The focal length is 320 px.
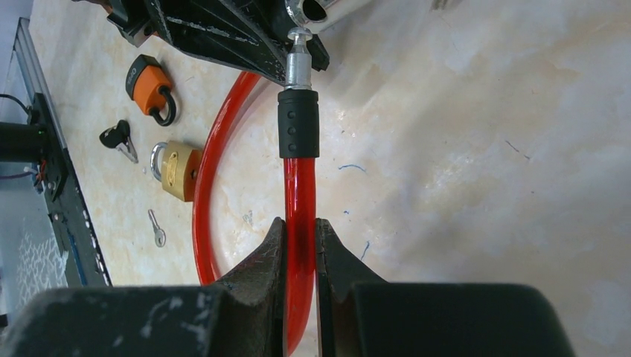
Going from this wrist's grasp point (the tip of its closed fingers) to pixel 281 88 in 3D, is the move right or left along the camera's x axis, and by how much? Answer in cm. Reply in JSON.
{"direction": "left", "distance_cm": 2.0}

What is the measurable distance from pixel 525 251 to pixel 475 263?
0.073 ft

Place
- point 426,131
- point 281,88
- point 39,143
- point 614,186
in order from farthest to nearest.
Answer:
point 39,143 > point 281,88 > point 426,131 > point 614,186

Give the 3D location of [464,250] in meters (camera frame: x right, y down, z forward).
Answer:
(0.074, 0.034, 0.158)

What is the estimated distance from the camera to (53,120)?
536mm

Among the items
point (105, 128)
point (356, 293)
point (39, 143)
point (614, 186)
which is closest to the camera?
point (356, 293)

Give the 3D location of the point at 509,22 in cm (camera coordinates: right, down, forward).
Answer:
(8.8, -7.2, 14.5)

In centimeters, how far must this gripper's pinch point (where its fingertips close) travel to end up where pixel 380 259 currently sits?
6.1

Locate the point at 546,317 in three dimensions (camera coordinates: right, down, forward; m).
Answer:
(0.023, 0.014, 0.032)

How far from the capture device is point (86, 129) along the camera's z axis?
1.484 ft

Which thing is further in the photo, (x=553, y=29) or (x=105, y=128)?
(x=105, y=128)

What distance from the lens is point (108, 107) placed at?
0.405 meters

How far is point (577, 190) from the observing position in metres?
0.132

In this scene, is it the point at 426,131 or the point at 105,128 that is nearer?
the point at 426,131

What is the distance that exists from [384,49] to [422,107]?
0.136 ft

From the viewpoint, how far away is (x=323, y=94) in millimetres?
207

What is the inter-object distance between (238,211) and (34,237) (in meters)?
0.574

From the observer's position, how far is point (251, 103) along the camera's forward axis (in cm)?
24.8

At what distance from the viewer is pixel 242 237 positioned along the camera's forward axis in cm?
25.6

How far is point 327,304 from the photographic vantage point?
78 mm

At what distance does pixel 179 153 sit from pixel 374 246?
0.190 metres

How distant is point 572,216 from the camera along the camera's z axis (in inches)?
5.24

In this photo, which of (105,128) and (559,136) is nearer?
(559,136)

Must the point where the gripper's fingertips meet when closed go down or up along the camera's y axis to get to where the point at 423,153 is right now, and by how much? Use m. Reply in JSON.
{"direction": "up", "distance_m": 0.035}

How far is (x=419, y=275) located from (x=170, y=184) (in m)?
0.225

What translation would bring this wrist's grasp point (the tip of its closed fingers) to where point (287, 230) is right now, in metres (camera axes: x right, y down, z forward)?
(-0.007, 0.000, -0.020)

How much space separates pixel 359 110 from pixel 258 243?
12.6 centimetres
